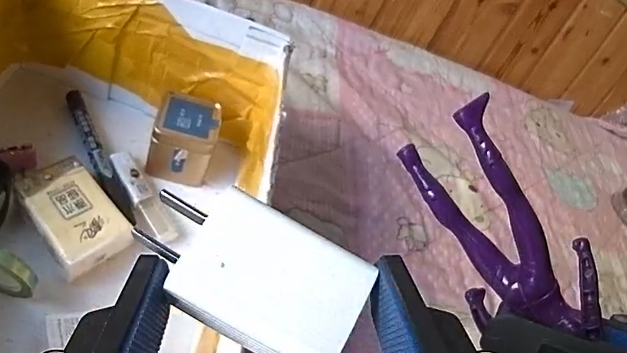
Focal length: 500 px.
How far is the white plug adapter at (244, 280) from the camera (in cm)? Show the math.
True size ≈ 3.1 cm
Opposite edges: (216, 330), (282, 214)
Size in pixels = sqrt((282 - 216)^2 + (330 - 214)^2) = 133 px
Distance from the camera = focal length * true size / size in pixels = 500 * 3.1 / 133 = 11.7 cm
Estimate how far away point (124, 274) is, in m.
0.32
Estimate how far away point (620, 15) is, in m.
0.62
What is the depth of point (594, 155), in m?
0.67
